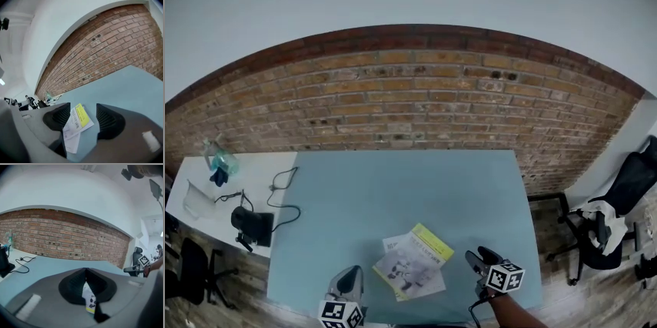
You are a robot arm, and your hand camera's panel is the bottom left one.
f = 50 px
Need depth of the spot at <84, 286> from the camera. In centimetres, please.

About 27.0 centimetres

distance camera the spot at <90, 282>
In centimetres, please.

About 9.0 centimetres

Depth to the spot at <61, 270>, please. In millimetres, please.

About 421 millimetres

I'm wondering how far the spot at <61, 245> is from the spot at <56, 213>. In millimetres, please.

About 455 millimetres

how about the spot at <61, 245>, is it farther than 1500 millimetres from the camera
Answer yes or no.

No

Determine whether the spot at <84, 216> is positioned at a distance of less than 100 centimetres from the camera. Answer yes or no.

Yes

